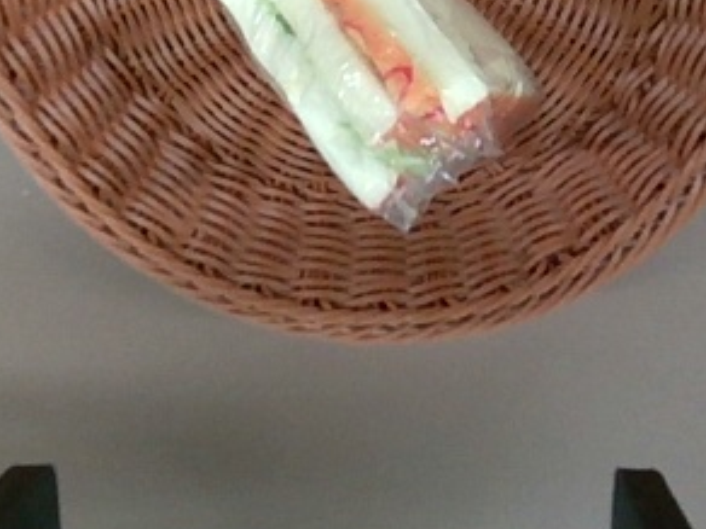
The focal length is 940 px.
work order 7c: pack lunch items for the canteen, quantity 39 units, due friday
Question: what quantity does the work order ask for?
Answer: 39 units

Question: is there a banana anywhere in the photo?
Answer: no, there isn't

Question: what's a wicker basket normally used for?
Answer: holding or carrying things

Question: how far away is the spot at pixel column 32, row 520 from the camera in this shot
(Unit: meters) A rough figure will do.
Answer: 0.15 m

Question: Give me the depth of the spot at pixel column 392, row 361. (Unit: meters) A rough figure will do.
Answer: 0.43 m

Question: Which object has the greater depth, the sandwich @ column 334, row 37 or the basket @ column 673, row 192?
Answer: the basket

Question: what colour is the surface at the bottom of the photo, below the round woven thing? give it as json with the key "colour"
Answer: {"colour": "grey"}

